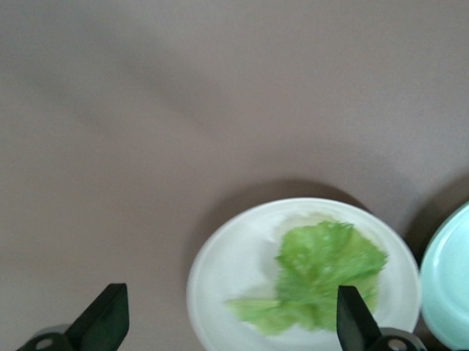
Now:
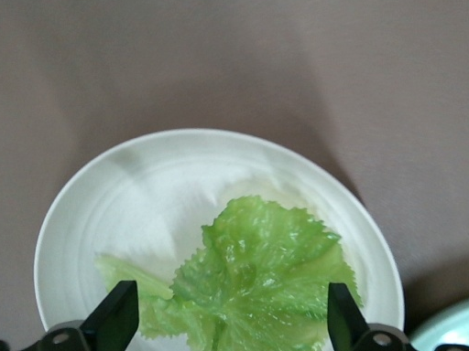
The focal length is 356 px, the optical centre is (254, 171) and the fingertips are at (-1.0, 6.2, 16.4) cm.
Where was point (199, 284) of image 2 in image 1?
[289, 289]
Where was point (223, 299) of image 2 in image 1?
[307, 291]
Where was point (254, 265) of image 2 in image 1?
[313, 264]
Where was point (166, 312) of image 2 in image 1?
[279, 315]
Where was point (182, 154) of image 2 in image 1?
[245, 225]
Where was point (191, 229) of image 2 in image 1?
[269, 262]
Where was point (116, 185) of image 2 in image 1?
[216, 261]
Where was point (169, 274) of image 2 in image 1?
[270, 292]
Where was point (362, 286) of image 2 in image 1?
[380, 245]
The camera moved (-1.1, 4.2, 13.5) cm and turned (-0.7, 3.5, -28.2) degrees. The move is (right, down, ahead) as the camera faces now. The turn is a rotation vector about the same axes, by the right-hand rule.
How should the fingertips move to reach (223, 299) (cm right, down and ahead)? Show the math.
In image 1: (307, 291)
Lens distortion: small
With the camera's turn undone = (307, 291) rotated by (0.7, -3.5, 28.2) degrees = (224, 292)
Parallax in y = 292 - 299 = -7 px, too small to triangulate
Depth: about 21.8 cm
Right of the camera = (x - centre x) * depth / focal length = (223 - 254) * 21.8 / 356 = -1.9 cm
Down from the camera = (y - centre y) * depth / focal length = (299 - 171) * 21.8 / 356 = 7.8 cm
Offset = (right, down, depth) - fingertips = (-1.9, 7.8, 21.8) - (-1.0, 6.2, 16.4) = (-0.9, 1.6, 5.4) cm
Is that point where the fingertips would close? no
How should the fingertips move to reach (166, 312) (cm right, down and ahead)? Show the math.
In image 1: (279, 315)
Lens distortion: small
With the camera's turn undone = (279, 315) rotated by (0.7, -3.5, 28.2) degrees = (188, 300)
Parallax in x = 188 - 166 = 22 px
Pixels from centre = 188 - 254 = -66 px
Depth = (focal length * move right - pixels from centre * move ahead) / parallax = (356 * (-1.1) - (-66) * 13.5) / 22 = (-391.6 - (-891)) / 22 = 499.4 / 22 = 22.7 cm
Right of the camera = (x - centre x) * depth / focal length = (166 - 254) * 22.7 / 356 = -5.6 cm
Down from the camera = (y - centre y) * depth / focal length = (312 - 171) * 22.7 / 356 = 9.0 cm
Offset = (right, down, depth) - fingertips = (-5.6, 9.0, 22.7) - (-1.0, 6.2, 16.4) = (-4.6, 2.8, 6.3) cm
Is that point where the fingertips would close? no
